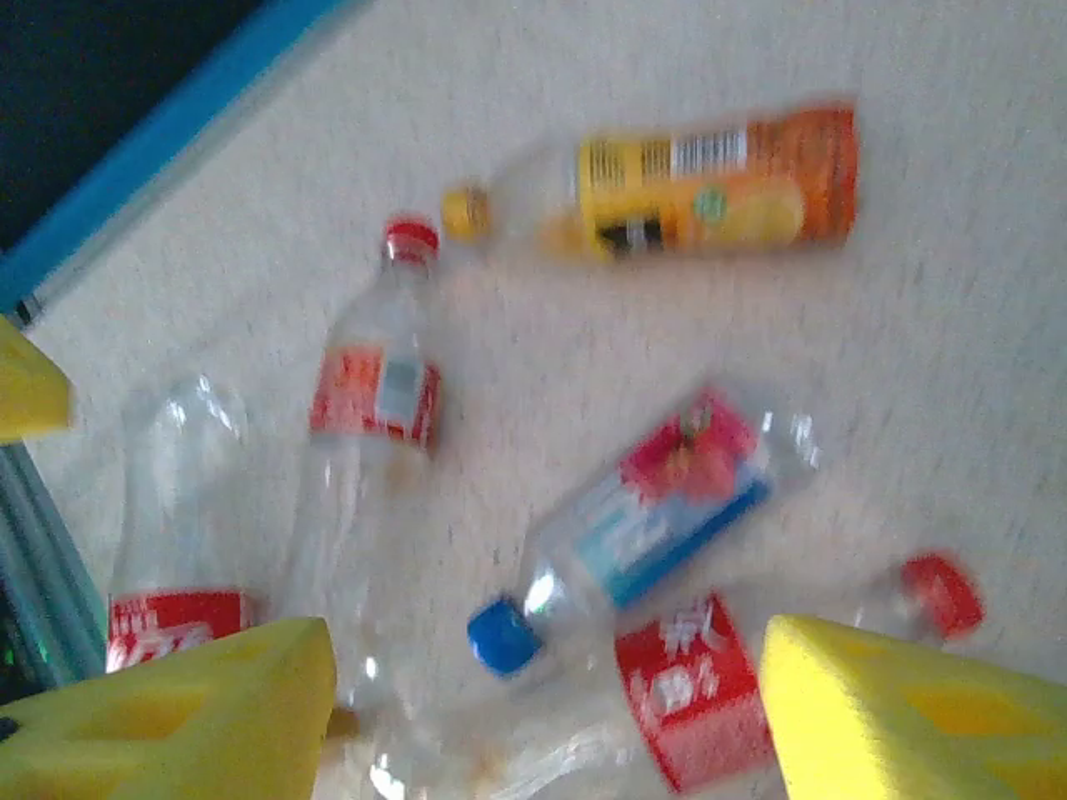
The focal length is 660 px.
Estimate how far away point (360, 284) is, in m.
0.403
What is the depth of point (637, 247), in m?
0.321
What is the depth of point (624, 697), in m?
0.237
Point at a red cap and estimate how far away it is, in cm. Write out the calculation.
Pixel: (946, 592)
Edge pixels: (923, 607), (968, 575)
Span in pixels = √((968 − 923)² + (607 − 575)²) = 55 px
Real span ≈ 1.9 cm
Distance = focal length × real span / span in pixels = 660 × 1.9 / 55 = 22.8 cm
